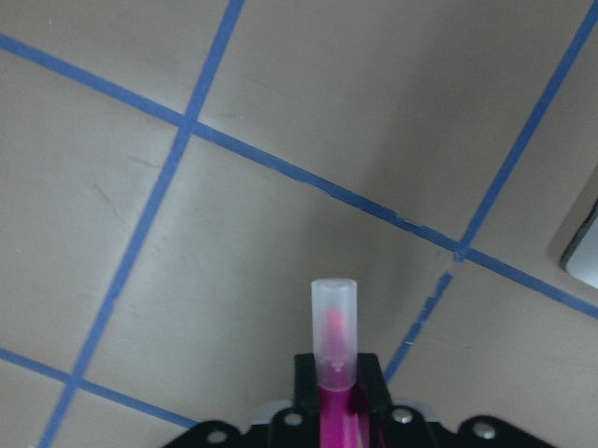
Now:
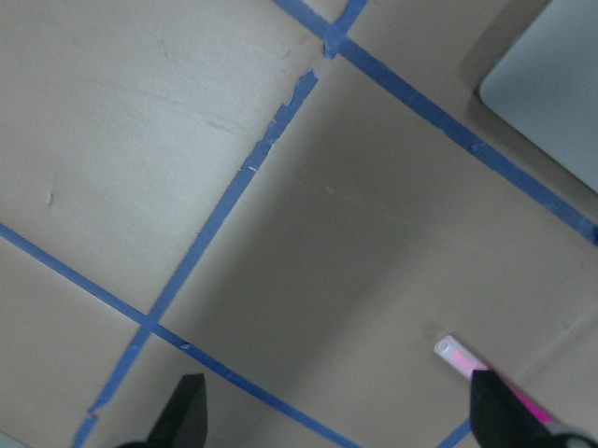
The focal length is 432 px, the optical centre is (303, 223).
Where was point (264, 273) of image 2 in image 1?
hidden
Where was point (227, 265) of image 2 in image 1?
hidden
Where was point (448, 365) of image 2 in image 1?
out of view
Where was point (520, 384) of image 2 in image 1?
out of view
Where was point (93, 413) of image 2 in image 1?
out of view
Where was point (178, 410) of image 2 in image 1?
on the gripper
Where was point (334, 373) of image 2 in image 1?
out of view
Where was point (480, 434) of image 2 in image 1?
on the gripper
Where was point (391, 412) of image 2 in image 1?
out of view
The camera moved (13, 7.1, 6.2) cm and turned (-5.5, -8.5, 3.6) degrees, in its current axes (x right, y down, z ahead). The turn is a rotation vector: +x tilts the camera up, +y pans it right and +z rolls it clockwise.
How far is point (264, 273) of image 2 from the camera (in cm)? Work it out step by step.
Match in image 1: hidden, so can't triangulate
Depth by eye ≈ 32.6 cm
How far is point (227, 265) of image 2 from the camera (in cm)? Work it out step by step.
Match in image 1: hidden, so can't triangulate
Depth by eye ≈ 32.7 cm
